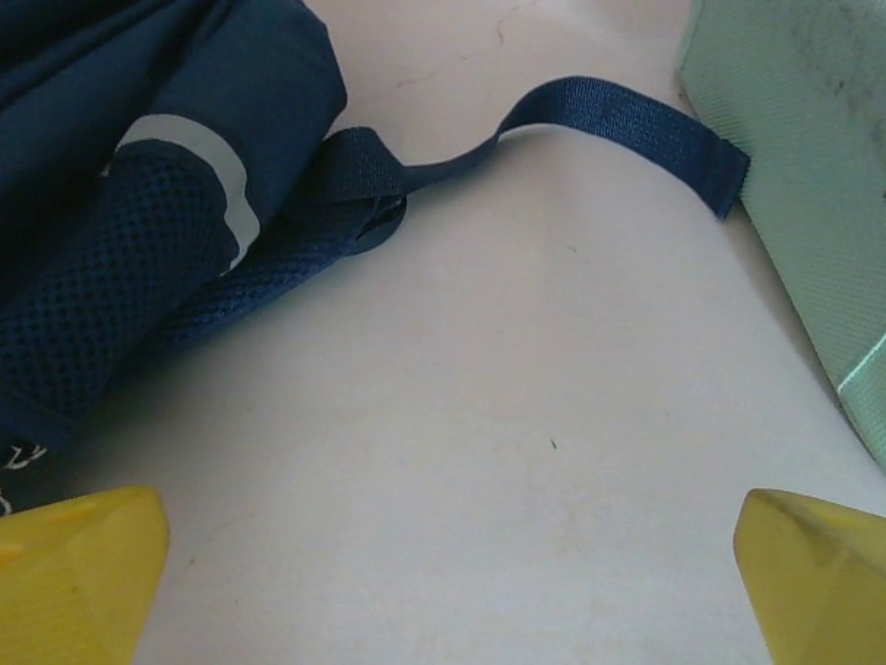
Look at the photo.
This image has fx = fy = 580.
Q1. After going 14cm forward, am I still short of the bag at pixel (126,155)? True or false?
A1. false

